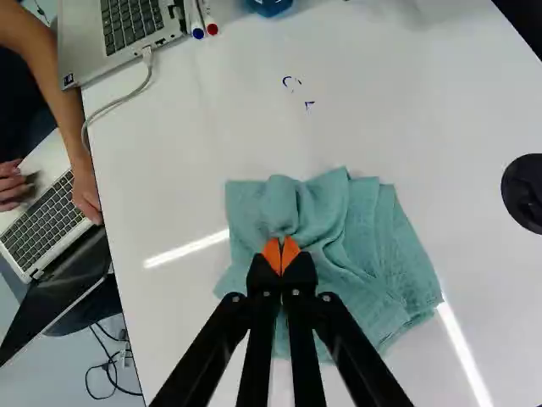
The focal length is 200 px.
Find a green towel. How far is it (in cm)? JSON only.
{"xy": [351, 222], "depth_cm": 19.9}
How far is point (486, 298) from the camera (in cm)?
19.6
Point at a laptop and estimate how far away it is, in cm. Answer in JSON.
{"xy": [104, 34], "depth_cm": 31.0}
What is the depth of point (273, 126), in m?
0.26
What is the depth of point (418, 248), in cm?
19.9
